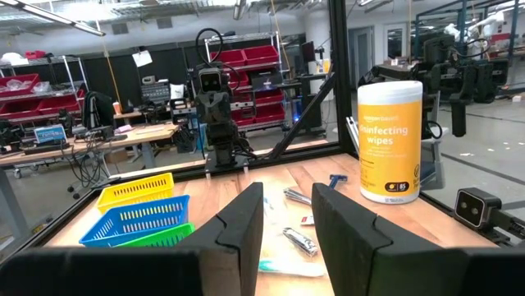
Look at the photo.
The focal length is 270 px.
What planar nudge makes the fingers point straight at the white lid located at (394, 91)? 19.2 cm to the right, then 0.1 cm up
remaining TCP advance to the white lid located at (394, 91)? 32.3 cm
